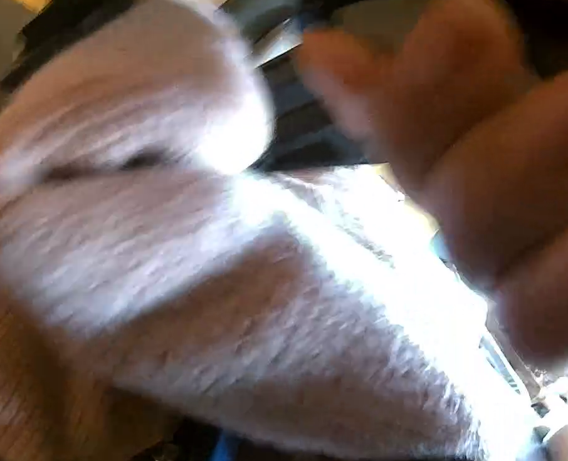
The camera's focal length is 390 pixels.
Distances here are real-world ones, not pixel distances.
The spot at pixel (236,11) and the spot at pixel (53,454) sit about 44.2 in from each other.
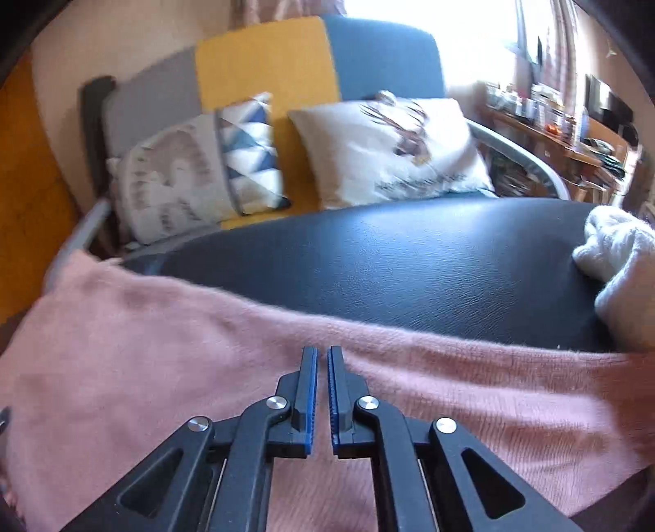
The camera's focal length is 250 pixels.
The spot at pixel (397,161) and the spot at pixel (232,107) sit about 16.9 in from each other.
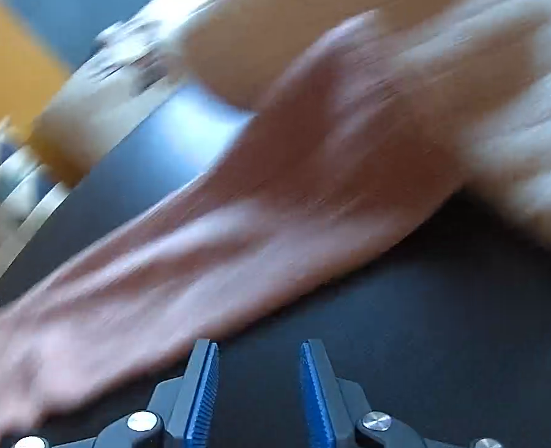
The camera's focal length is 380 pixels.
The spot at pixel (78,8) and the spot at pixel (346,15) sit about 34.1 in from each other.
